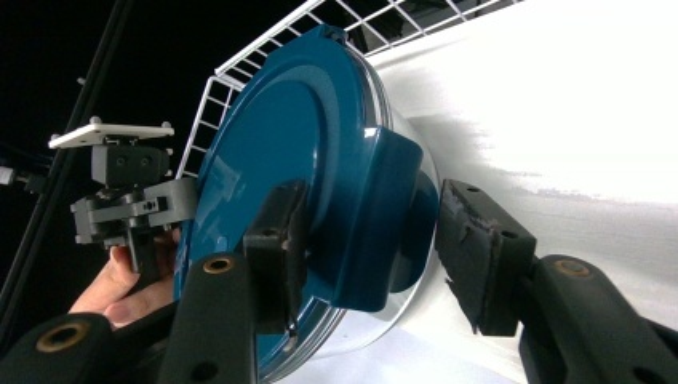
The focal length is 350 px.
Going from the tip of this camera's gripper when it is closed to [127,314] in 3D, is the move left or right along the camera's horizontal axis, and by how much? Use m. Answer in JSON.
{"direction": "left", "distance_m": 0.164}

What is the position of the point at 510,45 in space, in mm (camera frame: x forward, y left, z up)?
(328, -165, 140)

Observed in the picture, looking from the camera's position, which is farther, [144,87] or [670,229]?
[144,87]

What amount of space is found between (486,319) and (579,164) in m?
0.24

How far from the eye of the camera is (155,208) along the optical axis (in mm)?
198

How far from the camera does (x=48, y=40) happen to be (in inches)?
37.27

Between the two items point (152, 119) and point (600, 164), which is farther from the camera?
point (152, 119)

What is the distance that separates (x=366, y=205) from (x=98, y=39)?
124.3cm

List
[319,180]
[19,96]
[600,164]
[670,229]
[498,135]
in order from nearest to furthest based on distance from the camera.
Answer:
[319,180] < [670,229] < [600,164] < [498,135] < [19,96]

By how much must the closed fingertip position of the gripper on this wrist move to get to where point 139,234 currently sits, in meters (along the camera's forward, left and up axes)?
(0.123, 0.144, -0.020)

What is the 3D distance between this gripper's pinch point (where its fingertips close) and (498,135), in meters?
0.25

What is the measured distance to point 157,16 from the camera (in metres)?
1.07

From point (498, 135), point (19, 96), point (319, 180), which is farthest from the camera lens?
point (19, 96)

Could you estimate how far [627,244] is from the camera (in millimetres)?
225

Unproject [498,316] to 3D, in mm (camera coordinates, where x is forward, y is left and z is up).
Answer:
(75, -35, -27)

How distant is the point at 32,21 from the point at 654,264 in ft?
4.38

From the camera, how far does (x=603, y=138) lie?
25.1 cm

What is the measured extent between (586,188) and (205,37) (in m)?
1.22

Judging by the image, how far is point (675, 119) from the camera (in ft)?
0.74

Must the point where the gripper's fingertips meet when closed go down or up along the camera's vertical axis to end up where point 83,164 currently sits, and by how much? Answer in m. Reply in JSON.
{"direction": "up", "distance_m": 0.088}

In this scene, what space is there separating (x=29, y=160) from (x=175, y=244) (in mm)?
953

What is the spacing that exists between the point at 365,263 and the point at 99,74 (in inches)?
47.00

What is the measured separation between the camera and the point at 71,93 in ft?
3.23

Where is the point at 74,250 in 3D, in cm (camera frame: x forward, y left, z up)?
(97.1, 74.3, -16.2)

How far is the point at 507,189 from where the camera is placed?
0.29m

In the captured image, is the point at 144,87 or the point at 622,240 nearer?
the point at 622,240

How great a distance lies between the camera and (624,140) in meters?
0.24
